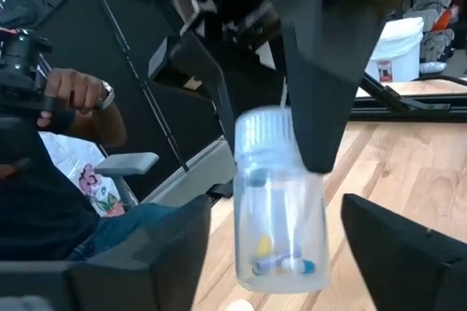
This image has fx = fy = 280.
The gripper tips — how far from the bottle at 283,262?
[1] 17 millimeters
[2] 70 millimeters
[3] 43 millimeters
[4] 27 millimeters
[4]
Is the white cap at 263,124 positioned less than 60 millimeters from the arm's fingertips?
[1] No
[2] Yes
[2]
